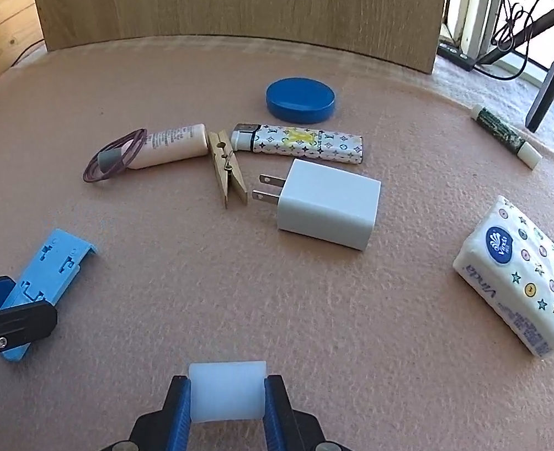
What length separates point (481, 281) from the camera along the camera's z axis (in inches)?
5.80

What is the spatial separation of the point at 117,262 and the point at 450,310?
0.175 m

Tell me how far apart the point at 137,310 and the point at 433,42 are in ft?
1.136

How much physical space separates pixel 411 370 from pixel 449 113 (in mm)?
221

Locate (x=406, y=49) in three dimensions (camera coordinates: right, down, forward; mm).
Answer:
(135, -183, 296)

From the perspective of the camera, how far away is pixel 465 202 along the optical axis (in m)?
0.195

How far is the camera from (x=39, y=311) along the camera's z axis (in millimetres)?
128

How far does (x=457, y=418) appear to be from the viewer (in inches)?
4.70

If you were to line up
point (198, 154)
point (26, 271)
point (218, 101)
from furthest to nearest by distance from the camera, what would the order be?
point (218, 101), point (198, 154), point (26, 271)

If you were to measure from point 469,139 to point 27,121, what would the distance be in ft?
1.336

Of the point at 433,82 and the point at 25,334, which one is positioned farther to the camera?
the point at 433,82

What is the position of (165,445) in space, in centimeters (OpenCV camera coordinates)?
(-2.6, 5.2, 6.6)

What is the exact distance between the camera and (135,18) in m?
0.358

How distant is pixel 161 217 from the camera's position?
0.185m

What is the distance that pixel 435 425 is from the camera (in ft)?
0.387

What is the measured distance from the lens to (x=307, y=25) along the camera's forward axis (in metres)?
0.316

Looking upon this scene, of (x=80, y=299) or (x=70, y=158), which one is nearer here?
(x=80, y=299)

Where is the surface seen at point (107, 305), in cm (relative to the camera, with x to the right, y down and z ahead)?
(-8.5, 3.8, 15.2)

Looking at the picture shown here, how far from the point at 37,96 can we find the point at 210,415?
39.9cm

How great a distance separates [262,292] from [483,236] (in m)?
0.114

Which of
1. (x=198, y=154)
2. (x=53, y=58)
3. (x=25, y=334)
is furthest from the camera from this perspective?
(x=53, y=58)

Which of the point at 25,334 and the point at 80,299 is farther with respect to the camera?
the point at 80,299

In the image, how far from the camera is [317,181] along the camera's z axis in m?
0.169
